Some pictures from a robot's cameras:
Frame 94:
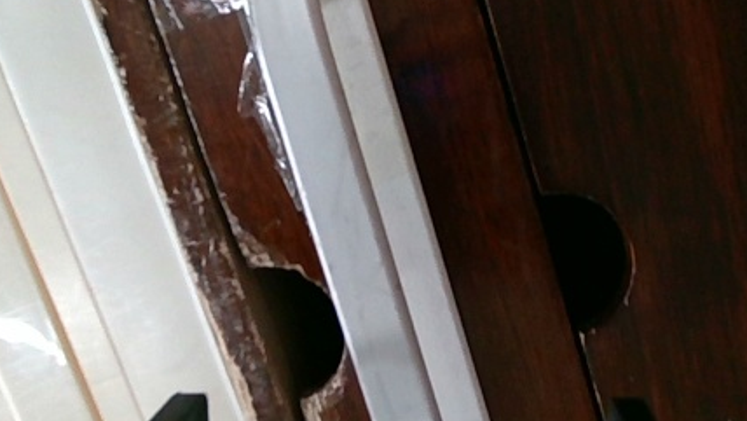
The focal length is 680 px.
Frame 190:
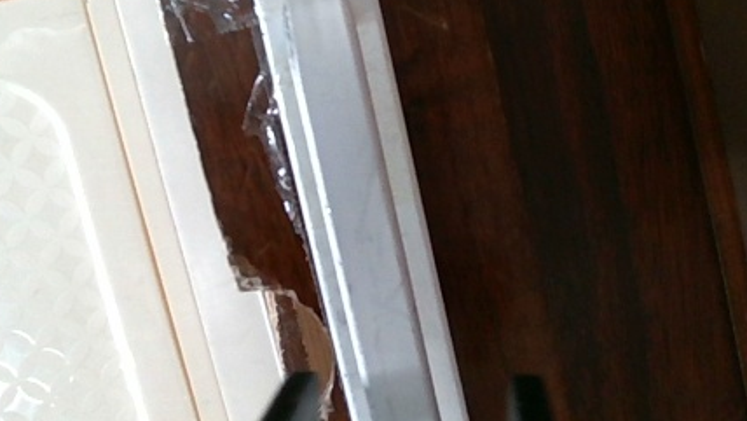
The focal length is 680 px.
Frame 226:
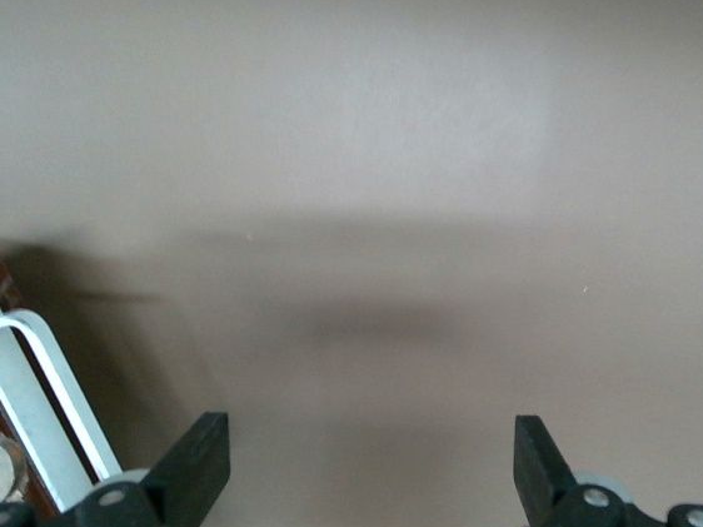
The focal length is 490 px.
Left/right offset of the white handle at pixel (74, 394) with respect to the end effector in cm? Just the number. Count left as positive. 22.0
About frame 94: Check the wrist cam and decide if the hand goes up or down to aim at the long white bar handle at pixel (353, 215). up
